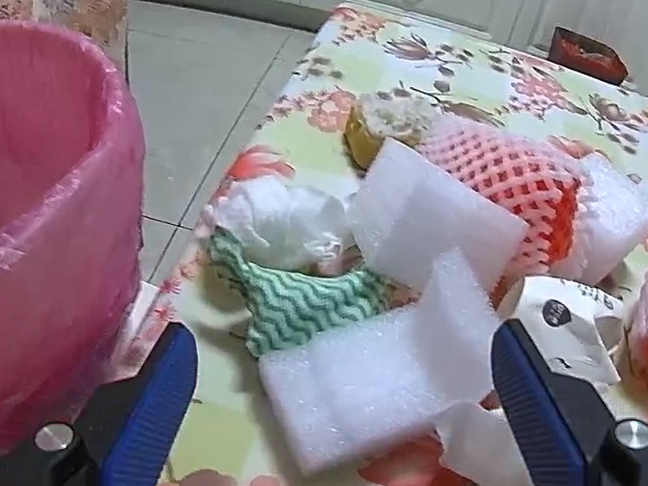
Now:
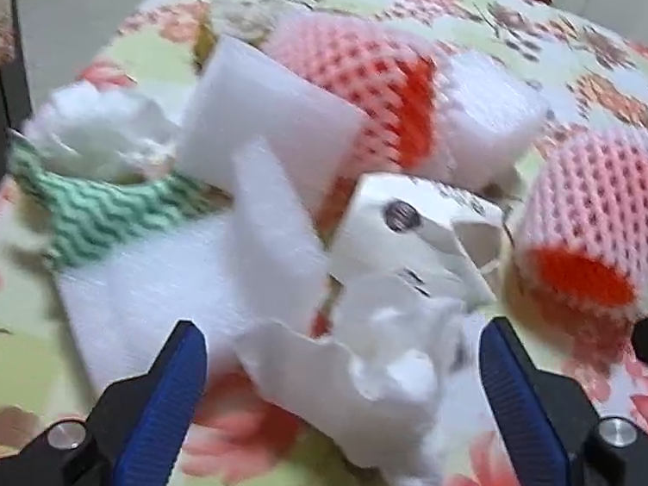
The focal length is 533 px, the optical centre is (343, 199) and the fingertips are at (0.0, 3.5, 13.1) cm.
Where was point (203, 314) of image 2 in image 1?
[399, 393]
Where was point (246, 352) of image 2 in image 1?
[442, 427]
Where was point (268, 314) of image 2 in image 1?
[461, 396]
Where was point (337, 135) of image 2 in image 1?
[505, 243]
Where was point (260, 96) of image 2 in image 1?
[443, 207]
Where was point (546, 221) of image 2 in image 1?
out of view
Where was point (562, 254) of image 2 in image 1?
out of view
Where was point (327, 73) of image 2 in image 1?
[493, 186]
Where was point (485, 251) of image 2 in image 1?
[611, 339]
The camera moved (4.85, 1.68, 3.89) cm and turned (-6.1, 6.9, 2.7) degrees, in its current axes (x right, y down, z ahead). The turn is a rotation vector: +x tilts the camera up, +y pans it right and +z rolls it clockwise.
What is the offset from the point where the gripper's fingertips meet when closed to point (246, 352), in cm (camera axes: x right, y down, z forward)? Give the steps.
In image 1: (442, 427)
Lens distortion: too large to triangulate
Depth: about 16.2 cm
Right of the camera: about -3.1 cm
Down from the camera: about 4.8 cm
From the fingertips = (right, down, depth) - fingertips = (-3.1, 4.8, 16.2) - (0.0, 3.5, 13.1) = (-3.1, 1.3, 3.1) cm
Between the fingers? no
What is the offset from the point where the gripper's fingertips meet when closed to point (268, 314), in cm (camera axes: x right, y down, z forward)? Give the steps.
In image 1: (461, 396)
Lens distortion: too large to triangulate
Depth: about 17.6 cm
Right of the camera = (x - centre x) * depth / focal length = (268 - 343) * 17.6 / 533 = -2.5 cm
Down from the camera = (y - centre y) * depth / focal length = (314 - 199) * 17.6 / 533 = 3.8 cm
From the fingertips = (right, down, depth) - fingertips = (-2.5, 3.8, 17.6) - (0.0, 3.5, 13.1) = (-2.5, 0.3, 4.5) cm
Between the fingers? no
